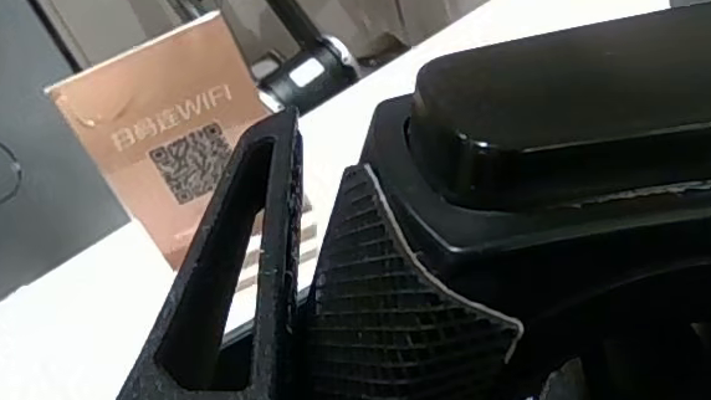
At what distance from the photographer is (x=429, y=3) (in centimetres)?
189.6

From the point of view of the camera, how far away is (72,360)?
505mm

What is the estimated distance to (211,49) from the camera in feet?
1.424

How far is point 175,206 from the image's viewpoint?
0.492 metres

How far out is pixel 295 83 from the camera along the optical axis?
135.7 cm

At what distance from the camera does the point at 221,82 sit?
0.450m
